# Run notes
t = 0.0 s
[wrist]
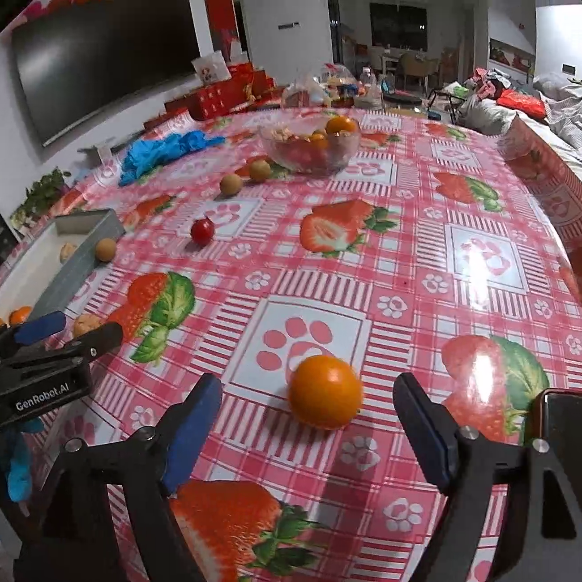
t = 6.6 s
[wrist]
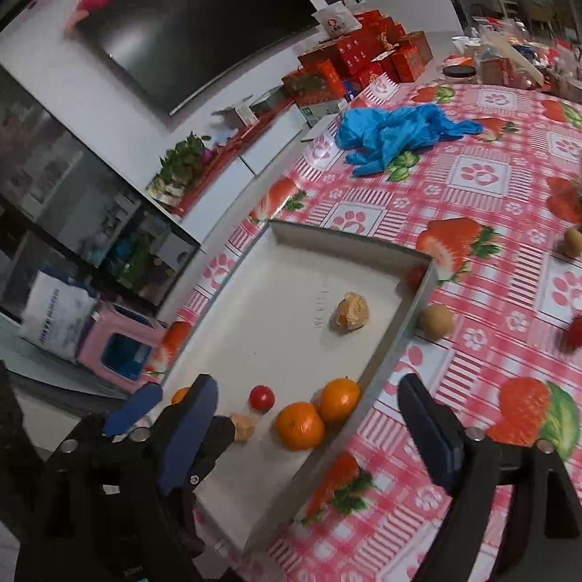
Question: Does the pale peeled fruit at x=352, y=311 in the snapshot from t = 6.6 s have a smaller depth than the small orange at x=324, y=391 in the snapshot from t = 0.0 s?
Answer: no

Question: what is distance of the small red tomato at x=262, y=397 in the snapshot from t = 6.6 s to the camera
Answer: 230 mm

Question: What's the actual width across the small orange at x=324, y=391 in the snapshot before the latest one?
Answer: 34 mm

